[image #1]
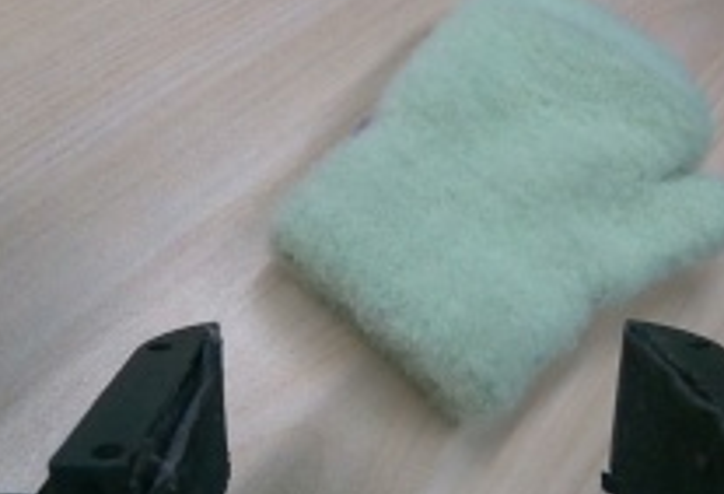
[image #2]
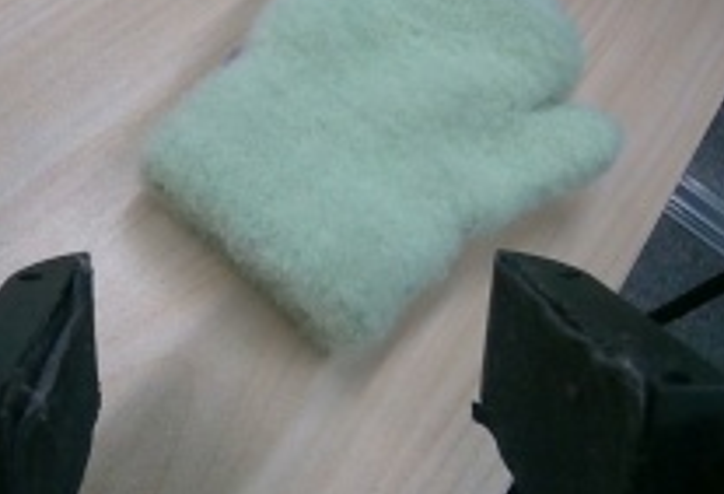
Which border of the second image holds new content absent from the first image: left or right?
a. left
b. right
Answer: b. right
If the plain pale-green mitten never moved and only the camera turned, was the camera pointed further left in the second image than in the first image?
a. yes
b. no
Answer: b. no
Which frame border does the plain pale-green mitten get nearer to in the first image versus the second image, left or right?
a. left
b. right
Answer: b. right
